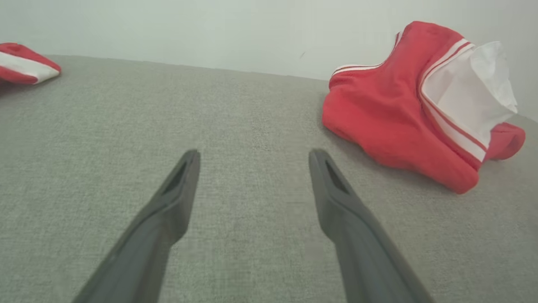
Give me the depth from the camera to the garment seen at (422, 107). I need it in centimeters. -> It's 26.8 centimeters away.
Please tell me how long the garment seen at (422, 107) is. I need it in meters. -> I'd guess 0.229 meters.
